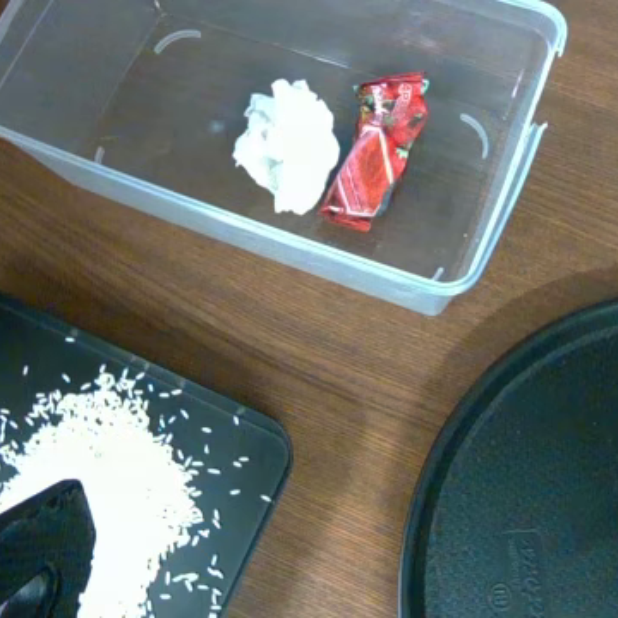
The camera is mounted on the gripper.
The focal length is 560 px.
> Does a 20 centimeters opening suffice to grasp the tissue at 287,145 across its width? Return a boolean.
True
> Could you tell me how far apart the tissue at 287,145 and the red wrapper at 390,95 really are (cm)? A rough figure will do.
About 8 centimeters, straight-line.
